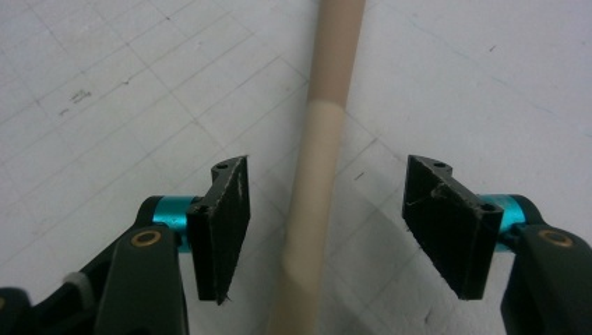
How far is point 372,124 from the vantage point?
12.4 cm

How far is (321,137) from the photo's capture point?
0.12 metres

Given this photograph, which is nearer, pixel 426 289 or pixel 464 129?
pixel 426 289

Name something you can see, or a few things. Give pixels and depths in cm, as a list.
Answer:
- handle (324, 105): 12.0 cm

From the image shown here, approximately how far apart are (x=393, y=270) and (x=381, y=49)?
0.10m

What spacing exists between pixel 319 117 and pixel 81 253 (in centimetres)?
10.1

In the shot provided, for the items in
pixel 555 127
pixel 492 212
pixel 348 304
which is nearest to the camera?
pixel 492 212

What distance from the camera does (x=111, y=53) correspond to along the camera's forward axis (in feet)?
0.47

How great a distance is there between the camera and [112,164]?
12.2cm

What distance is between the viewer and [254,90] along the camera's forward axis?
0.13m

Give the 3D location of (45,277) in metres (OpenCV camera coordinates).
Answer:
(-0.089, 0.039, 0.107)

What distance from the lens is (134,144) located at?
12.5cm

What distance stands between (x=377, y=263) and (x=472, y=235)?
4.4 cm

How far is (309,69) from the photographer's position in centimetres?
13.6

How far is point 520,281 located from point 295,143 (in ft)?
0.27

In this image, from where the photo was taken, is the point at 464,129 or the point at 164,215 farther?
the point at 464,129

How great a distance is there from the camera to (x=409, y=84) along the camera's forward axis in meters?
0.13

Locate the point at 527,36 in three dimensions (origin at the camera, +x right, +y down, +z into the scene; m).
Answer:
(0.106, -0.059, 0.138)
